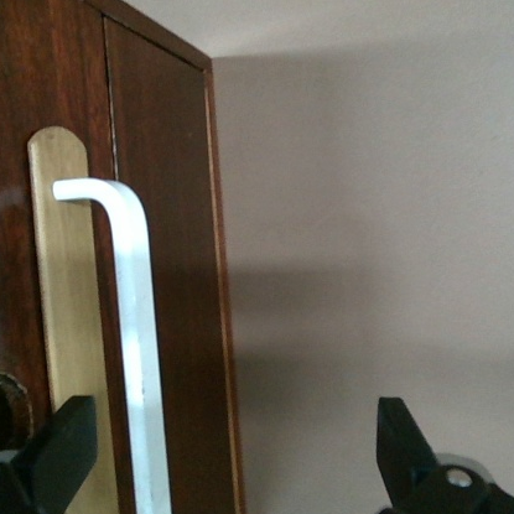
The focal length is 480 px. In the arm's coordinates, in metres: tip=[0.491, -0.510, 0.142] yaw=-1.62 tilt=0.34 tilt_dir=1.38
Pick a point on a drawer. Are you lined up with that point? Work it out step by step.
Drawer: at (9, 259)
Where the gripper would land: (329, 326)
Error right in the picture ≈ -0.066 m
Error up in the picture ≈ 0.058 m
Picture right, in the arm's axes = (cos(yaw), sin(yaw)) = (cos(-1.62), sin(-1.62)) = (-0.049, -0.999)
Picture up, in the arm's axes = (-sin(yaw), cos(yaw)) = (0.999, -0.049)
Move = error right · picture right + error up · picture up = -0.066 · (-0.049, -0.999) + 0.058 · (0.999, -0.049) = (0.061, 0.063) m
Target = tip + move = (0.491, -0.510) + (0.061, 0.063) = (0.552, -0.447) m
Length of the move = √(0.061² + 0.063²) = 0.088 m
Lined up (within 0.02 m)? 0.088 ≥ 0.02, so no
